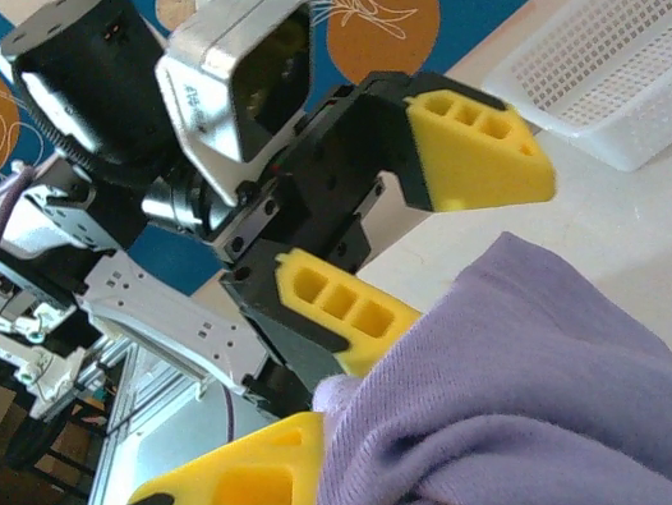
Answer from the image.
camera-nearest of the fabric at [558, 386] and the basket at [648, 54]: The fabric
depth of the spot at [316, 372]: 16cm
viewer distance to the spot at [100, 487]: 89cm
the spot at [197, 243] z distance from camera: 79cm
